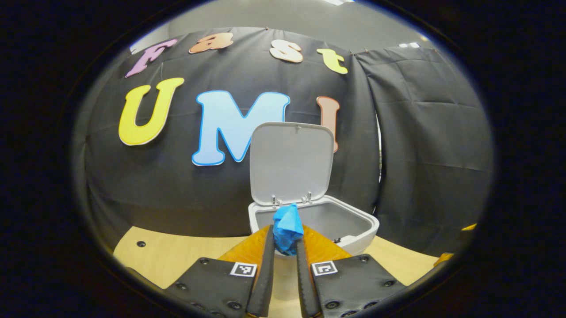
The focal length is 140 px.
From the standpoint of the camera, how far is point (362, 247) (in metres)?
0.164

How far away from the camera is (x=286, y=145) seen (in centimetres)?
30.8

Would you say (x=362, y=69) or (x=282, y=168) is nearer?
(x=282, y=168)

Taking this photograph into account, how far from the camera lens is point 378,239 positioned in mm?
451

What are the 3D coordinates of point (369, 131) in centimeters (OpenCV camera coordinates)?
(54.8, -23.2, 74.6)

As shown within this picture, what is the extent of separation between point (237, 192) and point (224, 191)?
0.052 m

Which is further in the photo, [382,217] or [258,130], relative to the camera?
[382,217]

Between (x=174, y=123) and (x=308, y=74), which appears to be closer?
(x=174, y=123)

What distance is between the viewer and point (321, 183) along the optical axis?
0.351m

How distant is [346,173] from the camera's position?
2.348ft

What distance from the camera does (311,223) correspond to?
1.128 ft

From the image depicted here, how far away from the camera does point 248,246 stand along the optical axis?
0.289 feet

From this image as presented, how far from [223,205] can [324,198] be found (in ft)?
1.309

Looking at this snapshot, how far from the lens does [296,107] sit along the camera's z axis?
1.980 feet

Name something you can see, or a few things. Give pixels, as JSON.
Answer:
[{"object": "white plastic desktop bin", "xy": [353, 236]}]

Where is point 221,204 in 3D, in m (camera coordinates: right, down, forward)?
(-0.244, 0.187, 0.514)

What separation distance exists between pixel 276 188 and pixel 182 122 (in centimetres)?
44.5

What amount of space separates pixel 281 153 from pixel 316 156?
0.293 ft
